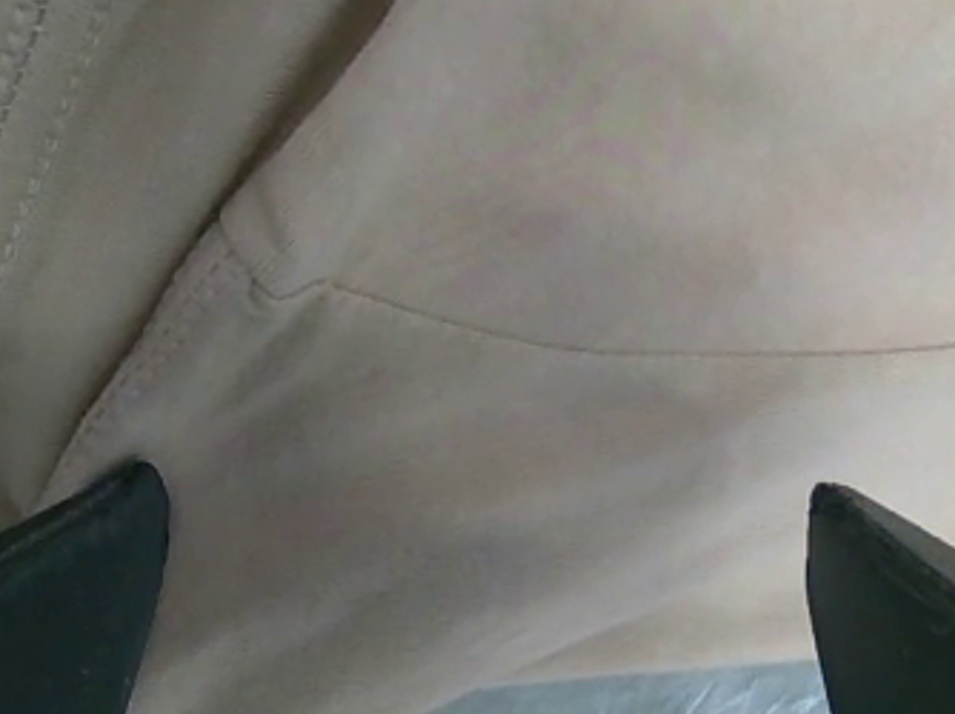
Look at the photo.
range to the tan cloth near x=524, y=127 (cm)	15.3
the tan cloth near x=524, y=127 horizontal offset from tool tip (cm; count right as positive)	0.5
